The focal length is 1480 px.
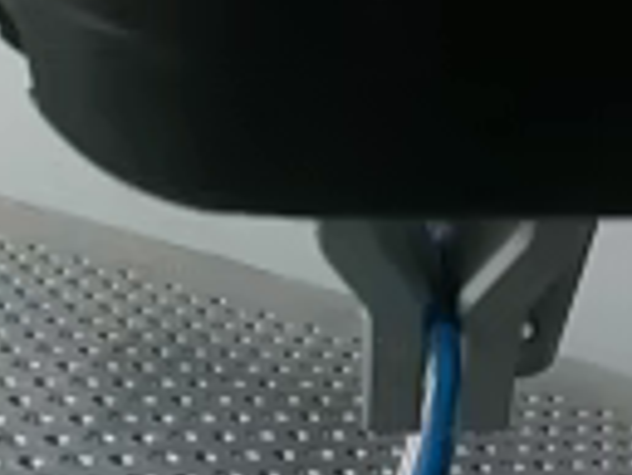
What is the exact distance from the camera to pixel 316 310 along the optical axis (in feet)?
2.041

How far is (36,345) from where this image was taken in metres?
0.505

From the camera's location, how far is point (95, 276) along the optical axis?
0.596 m

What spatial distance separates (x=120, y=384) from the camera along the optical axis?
0.489 m

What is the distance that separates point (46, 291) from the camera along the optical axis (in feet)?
1.841

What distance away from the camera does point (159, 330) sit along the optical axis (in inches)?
21.63

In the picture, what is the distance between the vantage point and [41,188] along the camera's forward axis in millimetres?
1167

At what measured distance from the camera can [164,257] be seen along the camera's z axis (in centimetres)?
64.5

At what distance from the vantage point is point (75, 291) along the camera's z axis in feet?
1.870
